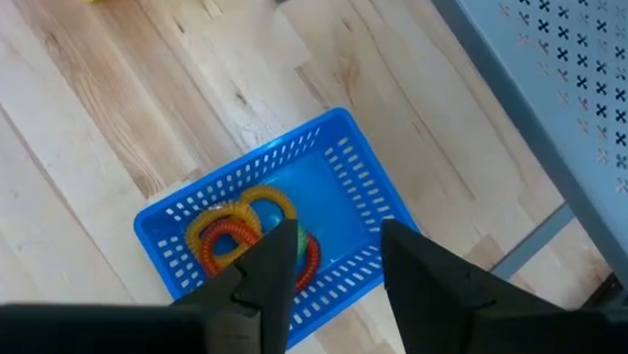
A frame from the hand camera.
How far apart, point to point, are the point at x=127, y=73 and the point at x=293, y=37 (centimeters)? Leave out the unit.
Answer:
13.7
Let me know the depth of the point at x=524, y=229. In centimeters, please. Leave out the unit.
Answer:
33.3
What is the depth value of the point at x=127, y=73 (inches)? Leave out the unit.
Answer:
10.6
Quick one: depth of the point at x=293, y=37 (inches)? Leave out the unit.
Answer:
12.1
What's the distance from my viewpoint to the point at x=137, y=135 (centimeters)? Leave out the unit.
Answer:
26.5
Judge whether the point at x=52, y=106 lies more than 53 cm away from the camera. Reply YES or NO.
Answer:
NO
